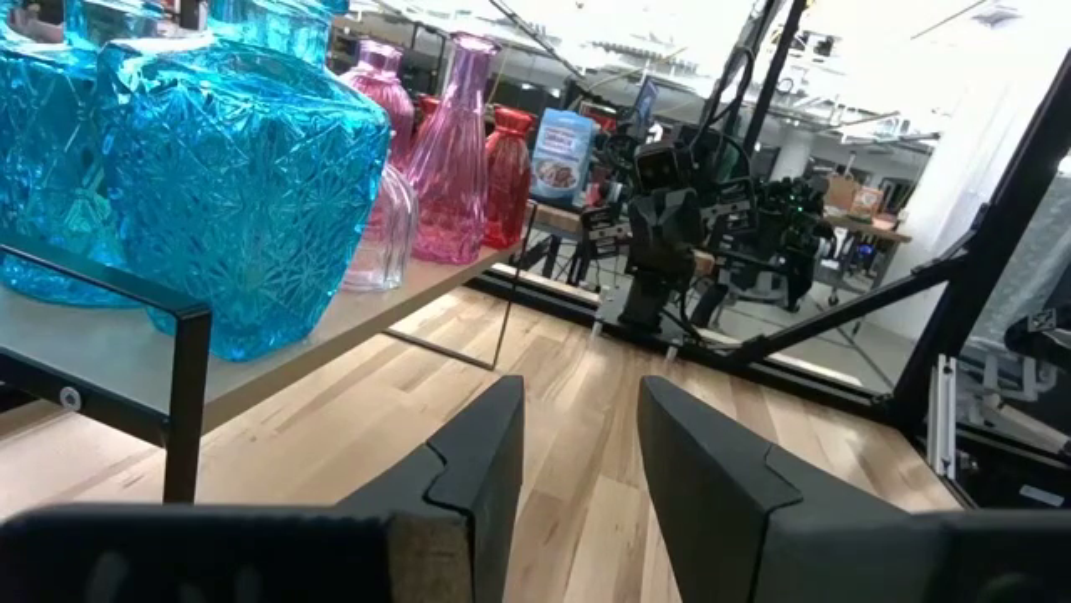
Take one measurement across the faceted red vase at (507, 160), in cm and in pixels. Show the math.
True span ≈ 10.9 cm
Endpoints: (503, 247), (510, 110)
Span in the image = √((510 − 503)² + (247 − 110)²) = 137 px
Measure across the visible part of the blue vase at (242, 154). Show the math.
True span ≈ 10.3 cm
Endpoints: (195, 38), (313, 326)
Span in the image = √((313 − 195)² + (326 − 38)²) = 311 px
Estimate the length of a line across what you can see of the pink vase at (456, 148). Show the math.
True span ≈ 4.5 cm
Endpoints: (415, 145), (482, 150)
Span in the image = √((482 − 415)² + (150 − 145)²) = 67 px
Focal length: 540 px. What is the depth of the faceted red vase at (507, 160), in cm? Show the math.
Distance = focal length × true span / span in the image = 540 × 10.9 / 137 = 43.0 cm
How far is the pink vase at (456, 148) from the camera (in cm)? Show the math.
Distance = focal length × true span / span in the image = 540 × 4.5 / 67 = 36.3 cm
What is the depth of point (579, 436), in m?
0.489
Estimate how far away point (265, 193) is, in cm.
16.1
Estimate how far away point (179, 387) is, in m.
0.147
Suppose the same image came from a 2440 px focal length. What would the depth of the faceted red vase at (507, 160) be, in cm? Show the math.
Distance = focal length × true span / span in the image = 2440 × 10.9 / 137 = 194.1 cm
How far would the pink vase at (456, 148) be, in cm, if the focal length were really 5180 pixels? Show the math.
Distance = focal length × true span / span in the image = 5180 × 4.5 / 67 = 347.9 cm
